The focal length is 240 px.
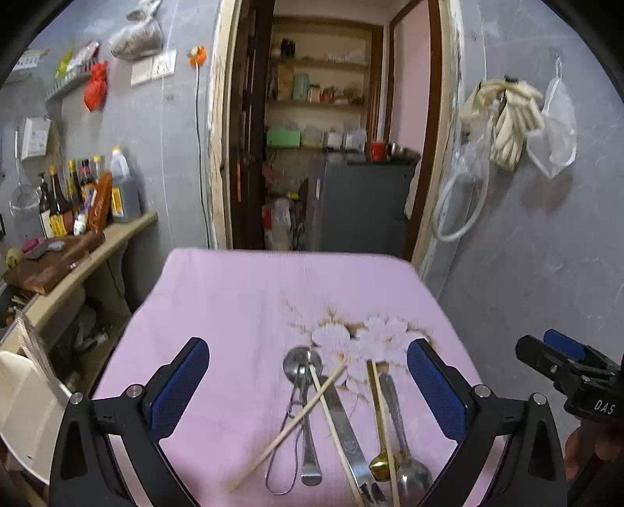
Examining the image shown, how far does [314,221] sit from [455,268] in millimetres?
773

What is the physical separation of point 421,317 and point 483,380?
0.49 meters

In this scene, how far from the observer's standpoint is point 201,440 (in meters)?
0.17

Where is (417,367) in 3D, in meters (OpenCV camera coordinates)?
(0.051, 0.044, 0.097)

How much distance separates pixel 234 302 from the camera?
1.125 feet

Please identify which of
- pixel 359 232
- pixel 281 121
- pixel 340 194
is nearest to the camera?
pixel 340 194

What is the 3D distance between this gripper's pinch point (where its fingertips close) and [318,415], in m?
0.13

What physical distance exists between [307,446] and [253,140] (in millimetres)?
1517

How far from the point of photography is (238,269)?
409 millimetres

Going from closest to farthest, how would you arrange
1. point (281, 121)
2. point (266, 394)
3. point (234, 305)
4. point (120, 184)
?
point (266, 394) < point (234, 305) < point (120, 184) < point (281, 121)

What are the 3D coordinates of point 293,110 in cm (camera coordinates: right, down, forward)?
(-11.5, -129.4, 161.4)

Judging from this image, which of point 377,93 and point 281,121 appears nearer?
point 377,93

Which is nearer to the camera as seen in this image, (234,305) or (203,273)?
(234,305)

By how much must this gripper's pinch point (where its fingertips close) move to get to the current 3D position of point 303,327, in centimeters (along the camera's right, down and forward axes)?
(-0.6, 4.0, 18.7)

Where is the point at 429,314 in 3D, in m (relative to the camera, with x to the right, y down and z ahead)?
(0.192, 0.067, 0.344)

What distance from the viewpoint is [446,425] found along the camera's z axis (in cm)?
6.4

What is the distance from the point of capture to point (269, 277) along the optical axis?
40.2 cm

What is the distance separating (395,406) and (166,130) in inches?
33.08

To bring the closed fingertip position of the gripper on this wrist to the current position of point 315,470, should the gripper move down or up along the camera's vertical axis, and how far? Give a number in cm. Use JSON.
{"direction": "down", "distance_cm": 13.8}

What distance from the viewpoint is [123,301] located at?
0.72 meters

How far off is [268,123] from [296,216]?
0.83 m

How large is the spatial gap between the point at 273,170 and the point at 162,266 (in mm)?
1258

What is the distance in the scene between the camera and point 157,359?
239 mm

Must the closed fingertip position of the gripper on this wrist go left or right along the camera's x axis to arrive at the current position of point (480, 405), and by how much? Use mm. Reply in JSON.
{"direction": "right", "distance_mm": 58}

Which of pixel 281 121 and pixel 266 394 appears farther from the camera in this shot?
pixel 281 121

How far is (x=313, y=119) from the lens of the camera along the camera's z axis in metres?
1.66

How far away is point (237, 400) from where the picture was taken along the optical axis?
0.22 metres
